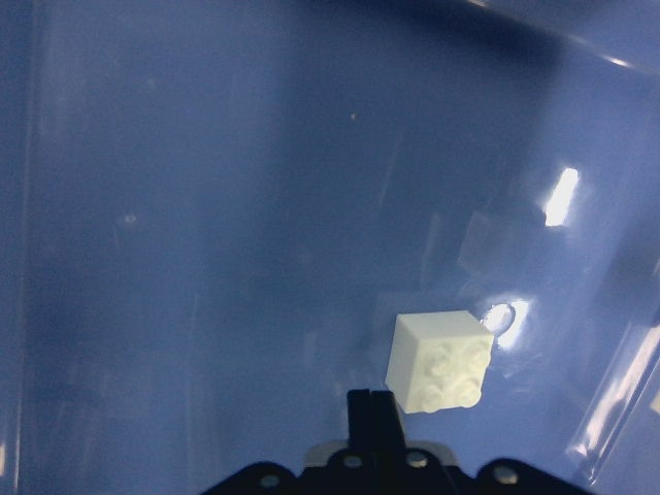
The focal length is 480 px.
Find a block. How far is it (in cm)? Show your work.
Pixel: (440, 350)
Edges: (389, 363), (489, 359)
Apparent span = sqrt((489 - 389)**2 + (363 - 359)**2) = 100 px
Real span ~ 3.7 cm
Depth = focal length * real span / apparent span = 480 * 3.7 / 100 = 17.8 cm
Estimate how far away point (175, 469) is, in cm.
17.6
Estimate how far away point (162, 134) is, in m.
0.132
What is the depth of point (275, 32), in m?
0.131
